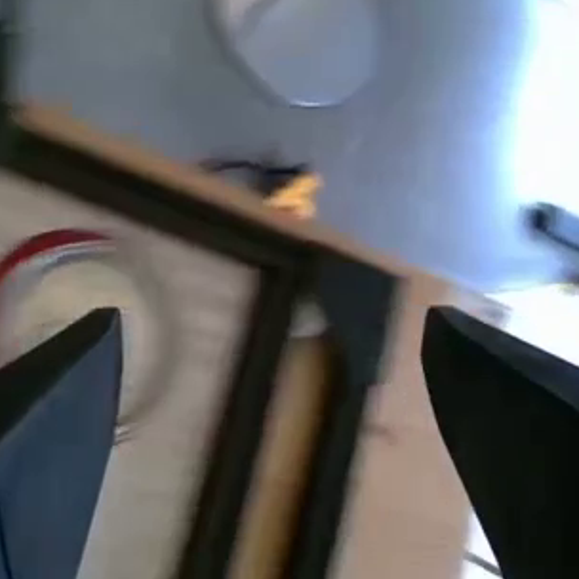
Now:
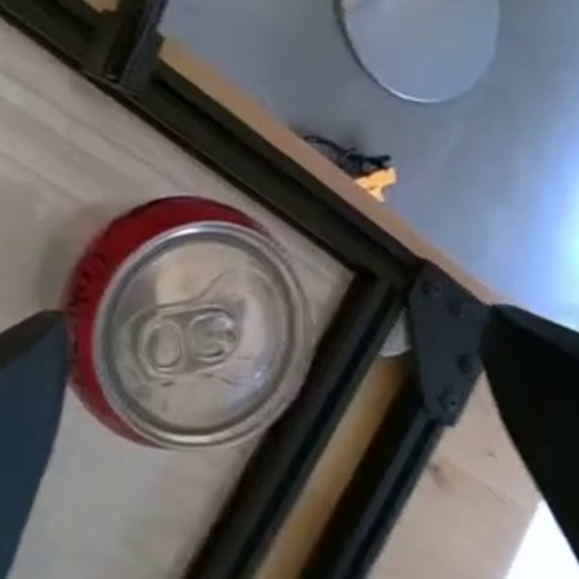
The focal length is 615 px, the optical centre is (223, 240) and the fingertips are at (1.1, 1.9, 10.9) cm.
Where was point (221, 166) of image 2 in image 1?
[112, 205]
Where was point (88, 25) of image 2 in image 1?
out of view
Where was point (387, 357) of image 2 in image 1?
[308, 337]
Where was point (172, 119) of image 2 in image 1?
[55, 173]
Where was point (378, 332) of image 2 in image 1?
[291, 317]
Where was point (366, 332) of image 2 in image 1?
[279, 319]
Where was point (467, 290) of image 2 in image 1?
[370, 263]
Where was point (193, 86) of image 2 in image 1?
[62, 143]
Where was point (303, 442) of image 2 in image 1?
[250, 434]
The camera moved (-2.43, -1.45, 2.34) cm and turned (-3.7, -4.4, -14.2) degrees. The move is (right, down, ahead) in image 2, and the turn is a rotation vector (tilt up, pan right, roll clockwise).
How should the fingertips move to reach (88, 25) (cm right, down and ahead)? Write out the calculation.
Same point in image 1: out of view, so can't triangulate
Depth by eye ≈ 25.5 cm
Right of the camera = (x - centre x) × depth / focal length = (88 - 223) × 25.5 / 615 = -5.6 cm
Down from the camera = (y - centre y) × depth / focal length = (25 - 240) × 25.5 / 615 = -8.9 cm
From the fingertips = (right, down, depth) - fingertips = (-5.6, -8.9, 25.5) - (1.1, 1.9, 10.9) = (-6.7, -10.8, 14.6) cm
Is that point where the fingertips would close? no
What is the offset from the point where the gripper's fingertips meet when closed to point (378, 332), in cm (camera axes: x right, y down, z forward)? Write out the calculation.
Same point in image 1: (291, 317)
Lens distortion: small
With the camera's turn undone = (291, 317) rotated by (3.7, 4.4, 14.2) degrees = (322, 298)
Parallax in x = 322 - 378 = -56 px
Pixels from centre = 322 - 223 = 99 px
Depth = (focal length × move right - pixels from centre × move ahead) / parallax = (615 × (-2.43) - 99 × 2.34) / (-56) = (-1494.45 - 231.66) / (-56) = -1726.11 / (-56) = 30.8 cm
Right of the camera = (x - centre x) × depth / focal length = (378 - 223) × 30.8 / 615 = 7.8 cm
Down from the camera = (y - centre y) × depth / focal length = (332 - 240) × 30.8 / 615 = 4.6 cm
From the fingertips = (right, down, depth) - fingertips = (7.8, 4.6, 30.8) - (1.1, 1.9, 10.9) = (6.7, 2.7, 19.9) cm
Is that point where the fingertips would close? no
